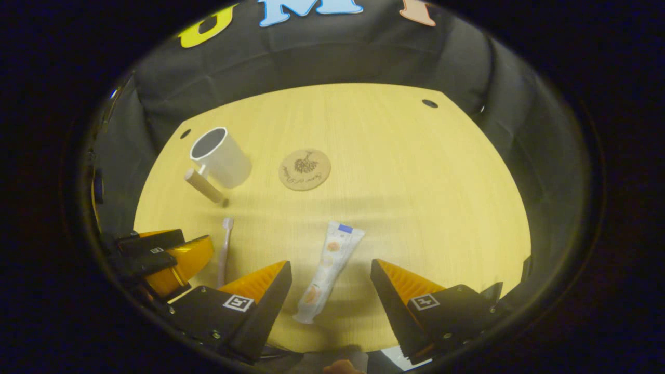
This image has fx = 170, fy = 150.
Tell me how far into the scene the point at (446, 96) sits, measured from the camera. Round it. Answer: 44 cm
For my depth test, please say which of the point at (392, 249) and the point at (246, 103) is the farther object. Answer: The point at (246, 103)
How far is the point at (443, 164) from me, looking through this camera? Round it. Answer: 27 cm
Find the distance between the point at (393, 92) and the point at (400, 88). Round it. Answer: 7 cm
